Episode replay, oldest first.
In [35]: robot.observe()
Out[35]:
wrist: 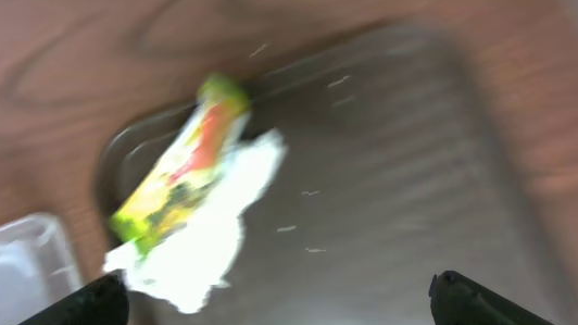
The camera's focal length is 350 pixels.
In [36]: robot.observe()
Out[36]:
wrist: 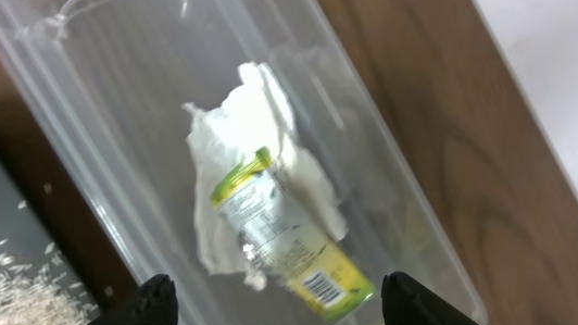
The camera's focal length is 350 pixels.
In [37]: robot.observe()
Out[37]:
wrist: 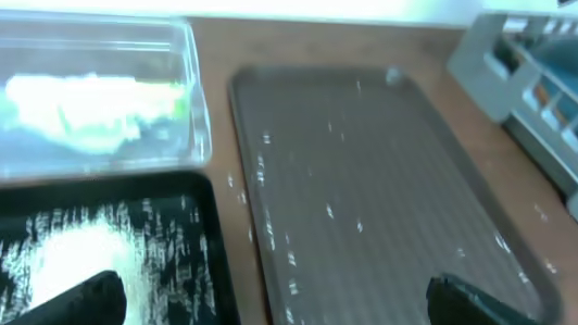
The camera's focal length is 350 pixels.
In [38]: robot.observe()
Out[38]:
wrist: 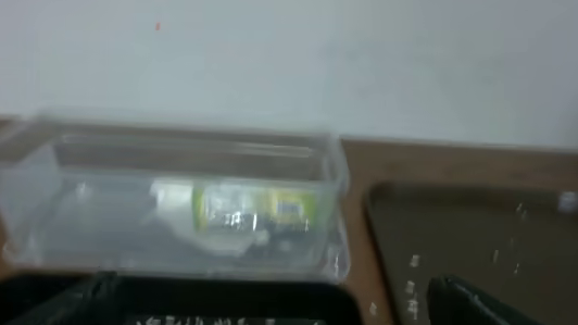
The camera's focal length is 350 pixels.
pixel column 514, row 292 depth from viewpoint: 32.8 cm
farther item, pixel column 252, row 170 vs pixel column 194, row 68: pixel column 194, row 68
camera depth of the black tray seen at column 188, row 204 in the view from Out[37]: 35.5 cm
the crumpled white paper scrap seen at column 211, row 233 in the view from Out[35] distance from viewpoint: 24.3 cm
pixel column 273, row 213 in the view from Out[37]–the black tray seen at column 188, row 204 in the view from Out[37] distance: 8.7 cm
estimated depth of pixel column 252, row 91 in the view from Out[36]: 23.7 cm
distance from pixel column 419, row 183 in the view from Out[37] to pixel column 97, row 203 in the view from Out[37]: 36.1 cm
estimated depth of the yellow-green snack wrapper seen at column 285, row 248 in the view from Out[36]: 22.3 cm
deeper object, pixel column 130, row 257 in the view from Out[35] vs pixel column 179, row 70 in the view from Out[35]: pixel column 179, row 70 in the view from Out[35]
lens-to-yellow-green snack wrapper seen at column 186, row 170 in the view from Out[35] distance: 25.4 cm
